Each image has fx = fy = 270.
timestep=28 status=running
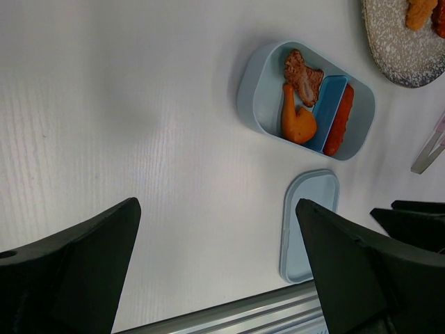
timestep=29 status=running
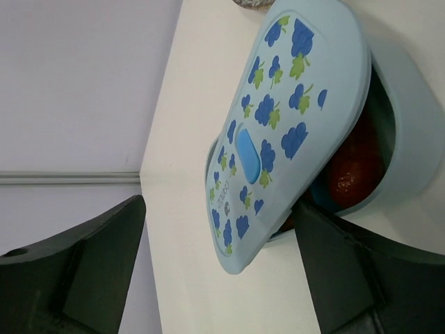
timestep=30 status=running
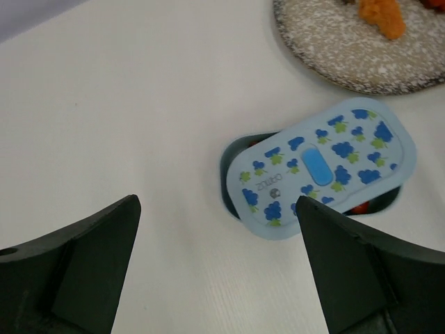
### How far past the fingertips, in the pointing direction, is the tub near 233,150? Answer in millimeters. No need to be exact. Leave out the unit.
141

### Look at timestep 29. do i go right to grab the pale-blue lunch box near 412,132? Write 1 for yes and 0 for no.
1

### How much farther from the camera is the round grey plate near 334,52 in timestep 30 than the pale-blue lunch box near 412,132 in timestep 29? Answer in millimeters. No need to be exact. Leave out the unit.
235

